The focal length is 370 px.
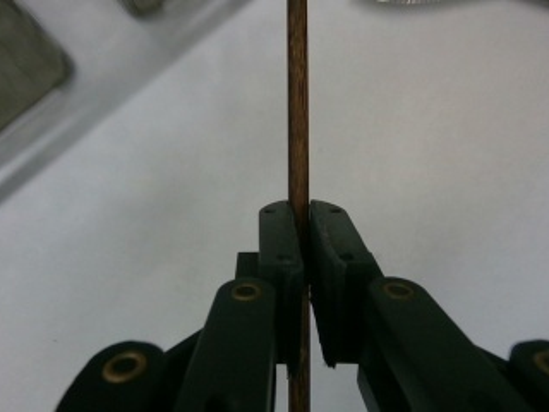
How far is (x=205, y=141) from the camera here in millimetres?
175

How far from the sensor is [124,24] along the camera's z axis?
178 mm

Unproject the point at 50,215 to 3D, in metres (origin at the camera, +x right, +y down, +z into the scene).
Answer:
(-0.103, 0.004, 0.168)

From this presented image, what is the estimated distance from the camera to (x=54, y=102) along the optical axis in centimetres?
17.3

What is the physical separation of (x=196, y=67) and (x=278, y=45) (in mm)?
41

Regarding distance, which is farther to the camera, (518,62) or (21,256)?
(518,62)

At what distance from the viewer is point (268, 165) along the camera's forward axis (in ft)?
0.576

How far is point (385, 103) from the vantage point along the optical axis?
0.594ft

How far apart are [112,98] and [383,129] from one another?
0.130m

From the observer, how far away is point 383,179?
178mm

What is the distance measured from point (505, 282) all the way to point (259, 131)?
13.6 cm

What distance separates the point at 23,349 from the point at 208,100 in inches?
5.51

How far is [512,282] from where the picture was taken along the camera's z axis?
6.93 inches

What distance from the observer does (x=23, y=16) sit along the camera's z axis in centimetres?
13.1

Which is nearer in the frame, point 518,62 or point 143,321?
point 143,321

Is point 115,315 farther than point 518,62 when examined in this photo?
No

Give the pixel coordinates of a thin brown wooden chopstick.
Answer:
(297, 103)

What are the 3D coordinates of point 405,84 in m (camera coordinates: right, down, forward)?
(0.064, -0.059, 0.182)
